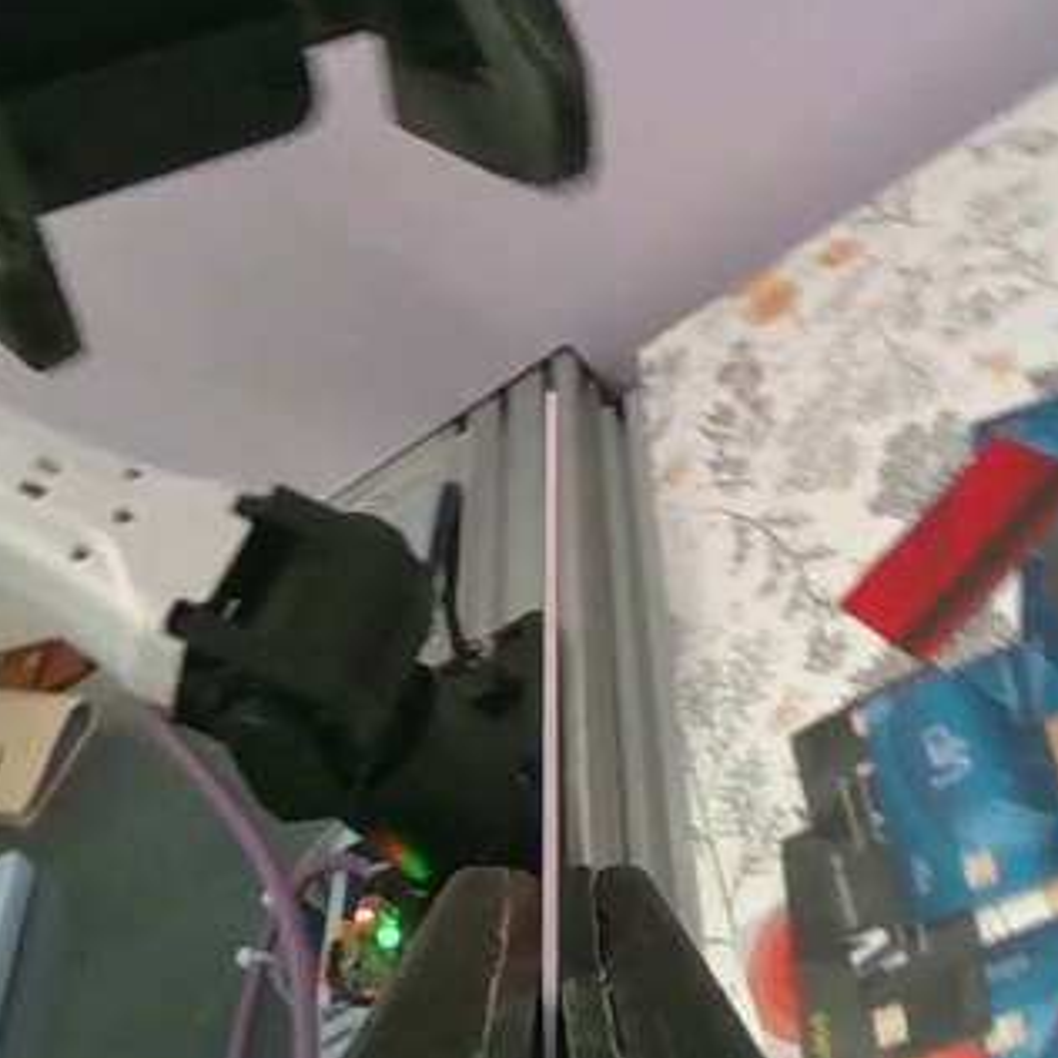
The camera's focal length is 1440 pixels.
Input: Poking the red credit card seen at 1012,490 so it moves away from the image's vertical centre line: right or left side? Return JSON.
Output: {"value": "left"}
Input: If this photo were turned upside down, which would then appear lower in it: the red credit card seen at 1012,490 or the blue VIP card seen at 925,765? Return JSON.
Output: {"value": "the red credit card"}
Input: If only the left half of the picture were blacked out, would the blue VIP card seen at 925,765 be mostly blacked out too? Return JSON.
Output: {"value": "no"}
